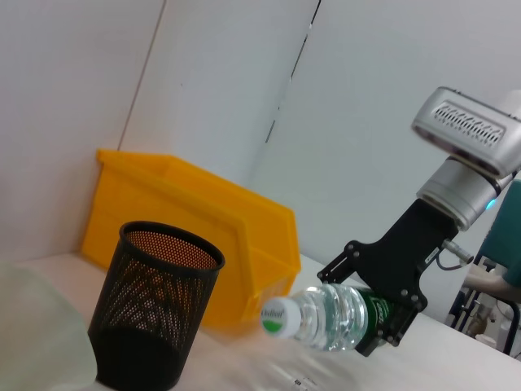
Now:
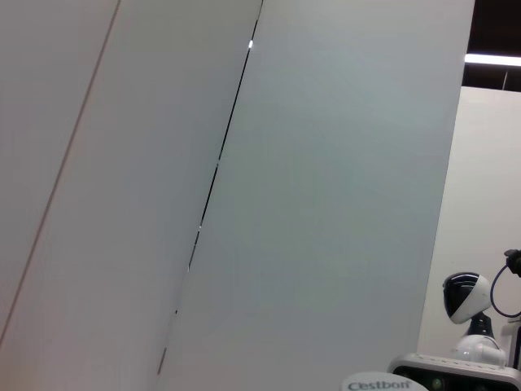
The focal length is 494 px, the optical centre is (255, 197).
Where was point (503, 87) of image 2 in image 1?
out of view
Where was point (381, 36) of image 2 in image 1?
out of view
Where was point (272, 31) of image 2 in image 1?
out of view
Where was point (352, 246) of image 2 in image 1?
[485, 33]
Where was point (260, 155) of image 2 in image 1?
out of view
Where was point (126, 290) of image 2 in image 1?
[246, 52]
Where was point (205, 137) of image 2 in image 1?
out of view
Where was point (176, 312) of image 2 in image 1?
[287, 87]
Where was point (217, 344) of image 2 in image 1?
[324, 121]
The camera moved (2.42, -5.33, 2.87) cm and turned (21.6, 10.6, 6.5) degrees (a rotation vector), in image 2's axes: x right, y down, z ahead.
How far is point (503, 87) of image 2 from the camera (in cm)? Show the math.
Same point in image 1: out of view, so can't triangulate
Estimated depth ≈ 397.2 cm
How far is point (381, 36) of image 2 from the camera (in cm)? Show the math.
Same point in image 1: out of view, so can't triangulate
Estimated depth ≈ 92.3 cm
